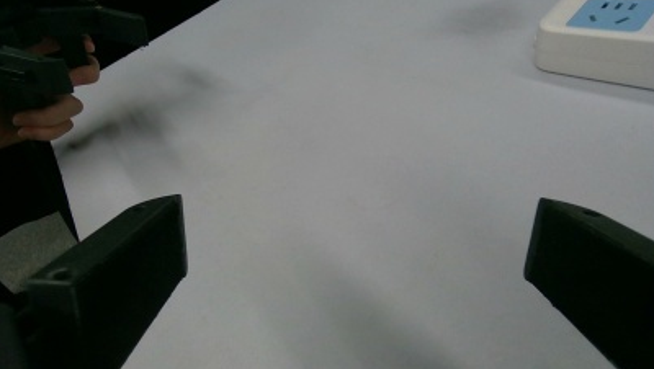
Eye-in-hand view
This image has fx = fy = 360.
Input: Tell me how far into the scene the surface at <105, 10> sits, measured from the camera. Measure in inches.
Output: The surface at <105, 10> appears at a camera distance of 11.3 inches.
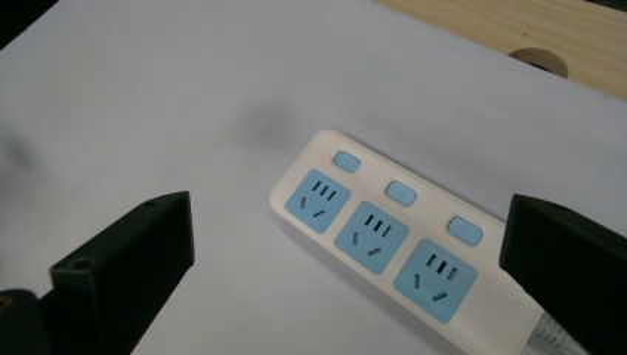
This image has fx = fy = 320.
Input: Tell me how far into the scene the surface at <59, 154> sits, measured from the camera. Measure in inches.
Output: The surface at <59, 154> appears at a camera distance of 13.1 inches.
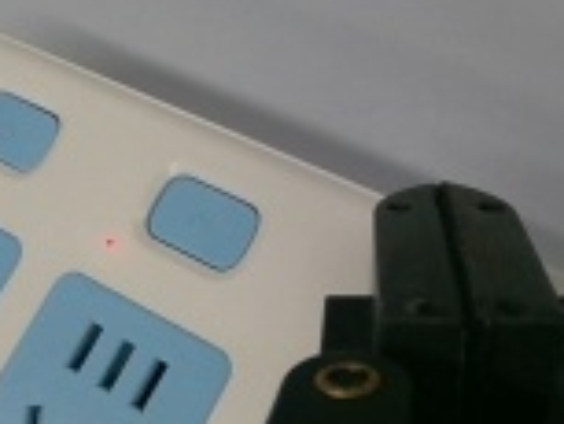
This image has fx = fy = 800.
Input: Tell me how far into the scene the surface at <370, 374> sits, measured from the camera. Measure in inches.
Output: The surface at <370, 374> appears at a camera distance of 2.8 inches.
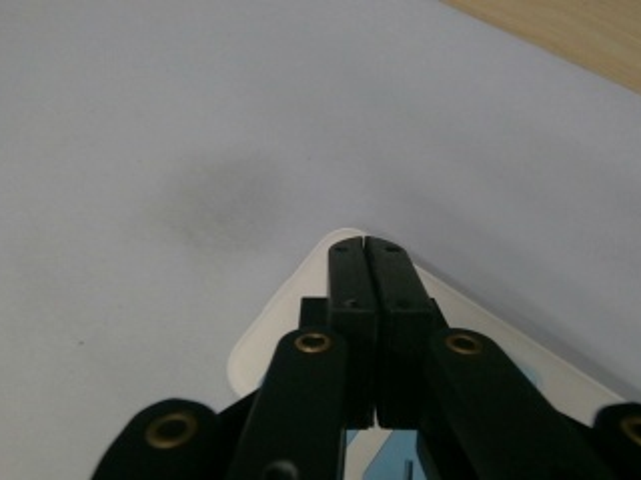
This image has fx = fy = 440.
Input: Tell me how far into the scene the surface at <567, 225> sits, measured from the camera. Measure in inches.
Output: The surface at <567, 225> appears at a camera distance of 6.8 inches.
